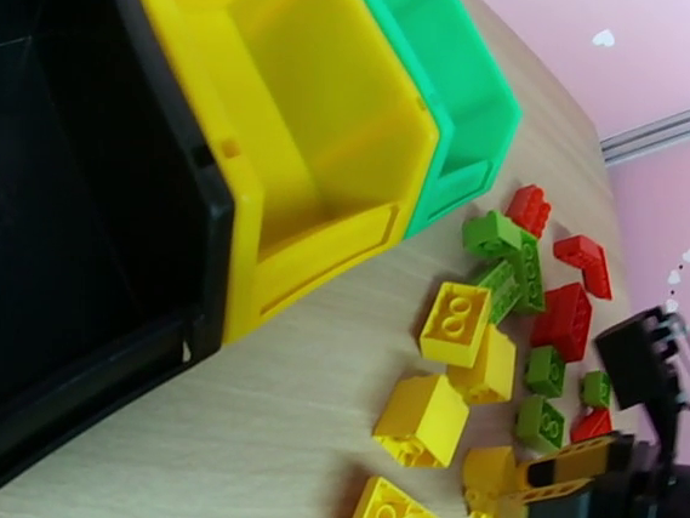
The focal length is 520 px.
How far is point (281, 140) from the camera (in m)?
0.260
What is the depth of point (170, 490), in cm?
19.1
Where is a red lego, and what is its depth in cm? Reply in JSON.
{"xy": [530, 210], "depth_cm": 40.8}
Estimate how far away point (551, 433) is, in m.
0.361
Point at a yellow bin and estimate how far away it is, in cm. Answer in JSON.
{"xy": [318, 125], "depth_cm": 25.1}
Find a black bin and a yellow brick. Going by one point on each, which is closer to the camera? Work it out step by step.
Black bin: pixel (35, 203), depth ≈ 17.2 cm
Yellow brick: pixel (420, 427), depth ≈ 24.8 cm
Compare the depths: 17.2 < 24.8
Closer: black bin
